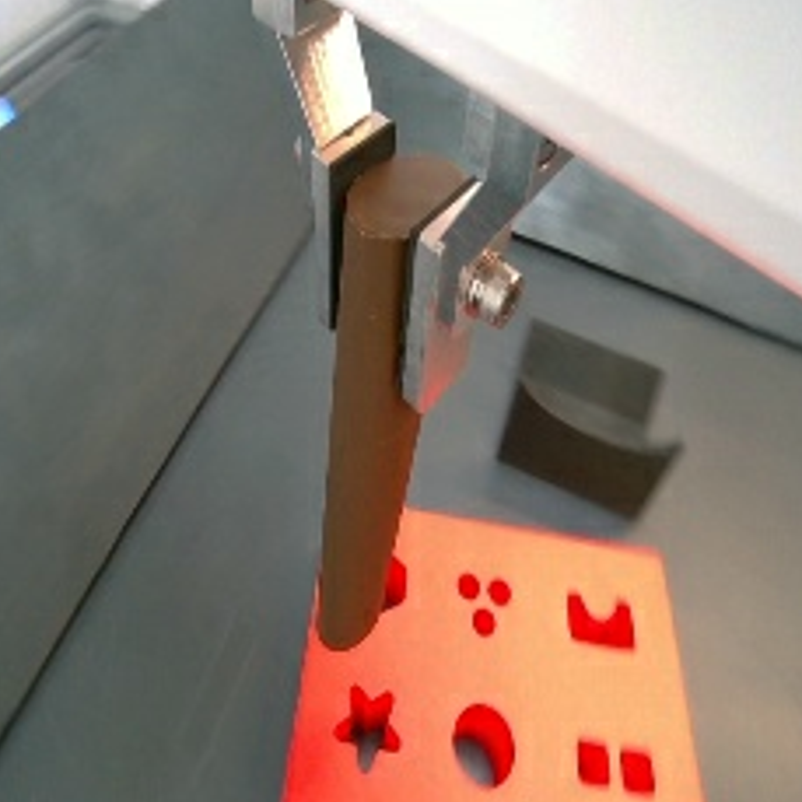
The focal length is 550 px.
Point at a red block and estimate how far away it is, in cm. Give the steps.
Pixel: (579, 751)
Endpoints: (299, 700), (684, 700)
Size in pixels = 684 - 299 = 385 px
True size ≈ 23.0 cm
Distance = focal length · true size / size in pixels = 550 · 23.0 / 385 = 32.9 cm
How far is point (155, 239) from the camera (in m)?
0.459
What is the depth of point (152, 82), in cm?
46.1
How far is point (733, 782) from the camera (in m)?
0.352
